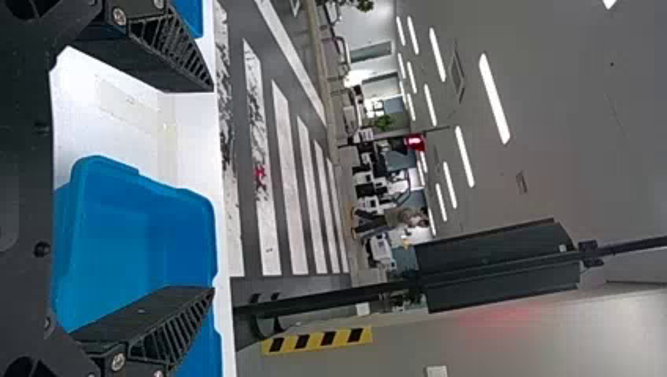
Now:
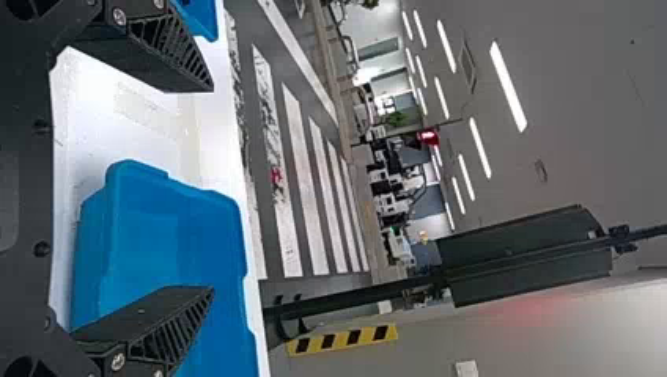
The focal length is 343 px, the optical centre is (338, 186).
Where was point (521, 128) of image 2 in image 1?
[504, 140]
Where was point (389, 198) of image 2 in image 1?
[373, 201]
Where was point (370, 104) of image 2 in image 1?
[359, 106]
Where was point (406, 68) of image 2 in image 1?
[397, 73]
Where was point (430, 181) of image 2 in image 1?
[414, 186]
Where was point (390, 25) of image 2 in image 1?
[384, 29]
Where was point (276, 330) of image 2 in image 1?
[251, 329]
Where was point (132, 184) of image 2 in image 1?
[101, 180]
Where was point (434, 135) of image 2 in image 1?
[421, 142]
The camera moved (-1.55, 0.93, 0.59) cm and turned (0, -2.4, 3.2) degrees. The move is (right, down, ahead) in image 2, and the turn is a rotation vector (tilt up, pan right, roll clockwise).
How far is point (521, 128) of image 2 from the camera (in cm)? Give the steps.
In image 1: (504, 140)
Lens distortion: small
Corrected for the turn = (504, 140) rotated by (0, 2.4, -3.2) degrees = (519, 129)
Shift in x = 519 - 521 = -2 px, too small to triangulate
Estimated depth ~ 425.5 cm
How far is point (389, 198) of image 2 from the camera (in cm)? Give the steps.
In image 1: (373, 201)
Lens distortion: small
Corrected for the turn = (373, 201) rotated by (0, 2.4, -3.2) degrees = (388, 199)
Shift in x = 388 - 389 = -1 px, too small to triangulate
Estimated depth ~ 946.6 cm
